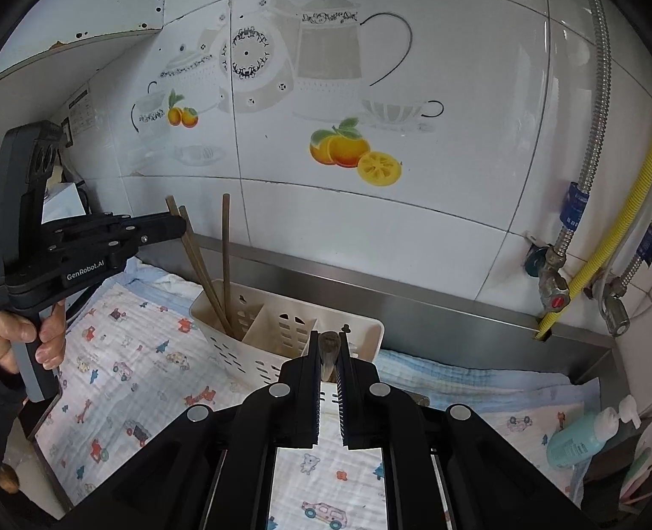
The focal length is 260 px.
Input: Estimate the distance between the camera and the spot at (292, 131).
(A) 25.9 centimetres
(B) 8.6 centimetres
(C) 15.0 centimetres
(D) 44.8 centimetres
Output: A
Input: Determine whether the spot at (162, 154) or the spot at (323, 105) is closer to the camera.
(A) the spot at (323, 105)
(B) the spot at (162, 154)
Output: A
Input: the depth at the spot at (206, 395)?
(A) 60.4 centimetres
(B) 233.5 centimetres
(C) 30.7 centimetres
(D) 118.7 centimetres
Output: C
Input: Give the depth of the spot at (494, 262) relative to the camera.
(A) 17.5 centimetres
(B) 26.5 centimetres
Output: B
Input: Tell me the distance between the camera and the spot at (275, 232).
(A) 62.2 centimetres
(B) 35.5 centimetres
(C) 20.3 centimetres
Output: B
